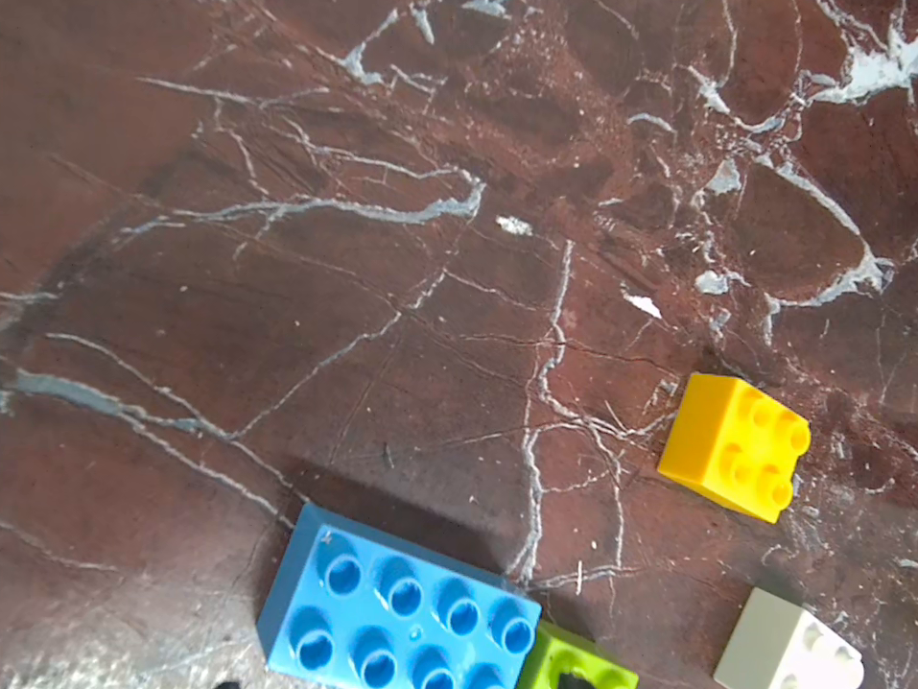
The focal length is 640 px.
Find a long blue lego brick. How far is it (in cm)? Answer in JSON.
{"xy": [386, 622], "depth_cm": 15.1}
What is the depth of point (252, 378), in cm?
15.8
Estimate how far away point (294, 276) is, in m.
0.160
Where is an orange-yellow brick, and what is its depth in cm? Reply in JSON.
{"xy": [738, 442], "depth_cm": 18.7}
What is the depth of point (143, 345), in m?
0.149
